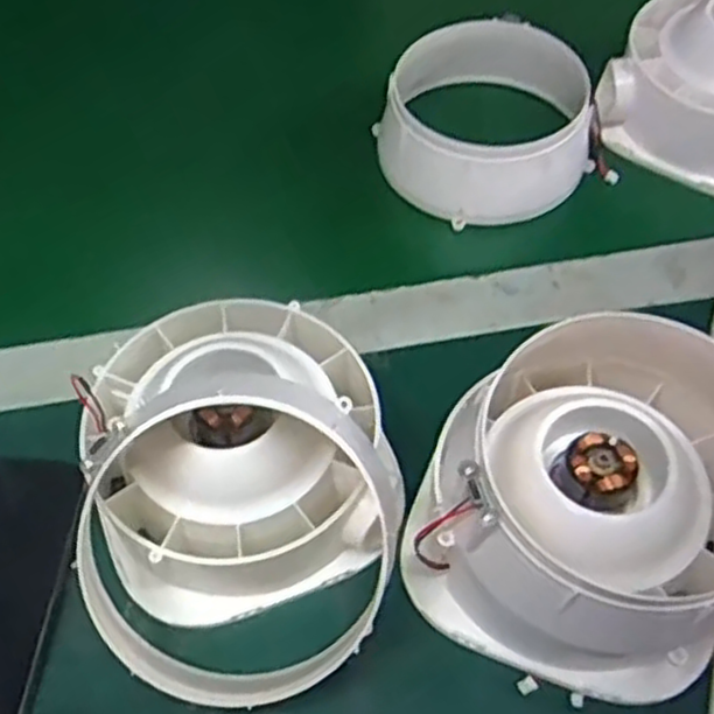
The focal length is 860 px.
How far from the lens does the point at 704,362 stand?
345mm

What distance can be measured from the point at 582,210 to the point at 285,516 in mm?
329

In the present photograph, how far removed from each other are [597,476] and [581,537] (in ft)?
0.087

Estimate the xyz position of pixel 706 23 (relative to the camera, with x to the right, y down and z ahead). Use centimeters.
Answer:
(20.1, -19.1, 51.3)

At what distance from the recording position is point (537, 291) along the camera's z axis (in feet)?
1.542

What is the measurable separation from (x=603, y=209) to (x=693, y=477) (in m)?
0.256

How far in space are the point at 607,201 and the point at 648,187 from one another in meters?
0.029

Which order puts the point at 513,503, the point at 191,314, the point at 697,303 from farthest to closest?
the point at 697,303 > the point at 191,314 > the point at 513,503

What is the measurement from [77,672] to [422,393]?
0.213 meters

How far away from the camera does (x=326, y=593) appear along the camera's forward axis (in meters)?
0.377

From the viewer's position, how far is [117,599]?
364 millimetres

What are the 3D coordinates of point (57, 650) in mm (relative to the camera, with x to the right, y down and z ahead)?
(-130, 128, 363)

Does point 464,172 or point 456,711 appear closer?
point 456,711

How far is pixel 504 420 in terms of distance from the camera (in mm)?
368

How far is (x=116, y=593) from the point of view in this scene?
36.5 centimetres

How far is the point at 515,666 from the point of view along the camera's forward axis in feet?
1.168

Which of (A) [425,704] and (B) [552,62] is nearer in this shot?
(A) [425,704]

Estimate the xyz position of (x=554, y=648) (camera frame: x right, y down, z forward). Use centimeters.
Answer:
(8.3, 12.2, 35.6)

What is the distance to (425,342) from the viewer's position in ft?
1.495

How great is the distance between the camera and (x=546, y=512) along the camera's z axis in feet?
1.077

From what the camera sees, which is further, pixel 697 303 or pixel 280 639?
pixel 697 303

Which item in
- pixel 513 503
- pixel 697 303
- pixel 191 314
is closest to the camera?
pixel 513 503
